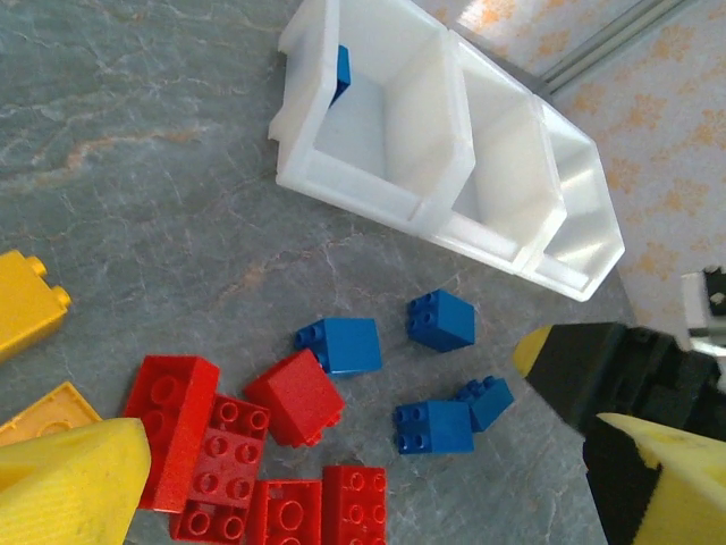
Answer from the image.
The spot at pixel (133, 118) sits 26 centimetres from the camera.
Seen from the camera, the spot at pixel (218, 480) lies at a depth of 20 centimetres.
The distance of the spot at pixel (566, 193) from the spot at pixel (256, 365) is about 42 centimetres.
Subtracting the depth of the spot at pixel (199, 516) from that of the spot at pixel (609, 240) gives 26 centimetres.
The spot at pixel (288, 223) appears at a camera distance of 31 centimetres.
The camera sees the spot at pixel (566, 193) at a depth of 51 centimetres.
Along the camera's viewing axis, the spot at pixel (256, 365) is 26 centimetres out.
